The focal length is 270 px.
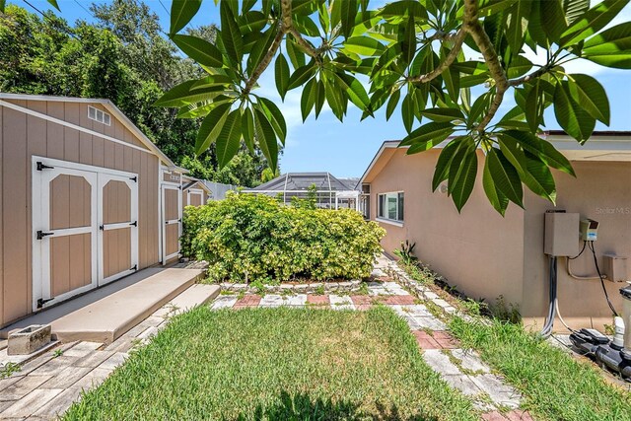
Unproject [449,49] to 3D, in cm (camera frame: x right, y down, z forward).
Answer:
(55, -66, 113)

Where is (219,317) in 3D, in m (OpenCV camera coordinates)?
(-1.39, 1.55, 3.96)

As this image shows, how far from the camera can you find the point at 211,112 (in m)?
0.85

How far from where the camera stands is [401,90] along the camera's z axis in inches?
48.4

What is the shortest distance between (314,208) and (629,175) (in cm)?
513

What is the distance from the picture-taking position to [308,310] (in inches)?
168

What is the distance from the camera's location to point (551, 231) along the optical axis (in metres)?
3.59

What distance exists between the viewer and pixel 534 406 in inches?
89.4

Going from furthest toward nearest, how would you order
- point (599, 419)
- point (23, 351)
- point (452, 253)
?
1. point (452, 253)
2. point (23, 351)
3. point (599, 419)

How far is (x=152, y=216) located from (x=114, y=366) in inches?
168

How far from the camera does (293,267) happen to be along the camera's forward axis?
5461mm

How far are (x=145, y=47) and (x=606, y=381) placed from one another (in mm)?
22638

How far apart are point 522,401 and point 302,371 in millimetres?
1922

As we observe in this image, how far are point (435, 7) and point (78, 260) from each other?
555cm

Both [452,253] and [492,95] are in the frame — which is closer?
[492,95]

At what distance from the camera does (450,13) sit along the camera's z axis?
40.3 inches

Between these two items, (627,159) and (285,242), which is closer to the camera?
(627,159)

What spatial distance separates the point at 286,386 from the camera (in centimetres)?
244

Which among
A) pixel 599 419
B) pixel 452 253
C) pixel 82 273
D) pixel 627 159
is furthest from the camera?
pixel 452 253

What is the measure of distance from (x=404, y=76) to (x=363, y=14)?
285 millimetres

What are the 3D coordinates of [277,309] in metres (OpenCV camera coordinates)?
(-0.59, 1.54, 4.29)

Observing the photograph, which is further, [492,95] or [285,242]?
[285,242]

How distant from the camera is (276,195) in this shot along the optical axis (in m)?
12.3
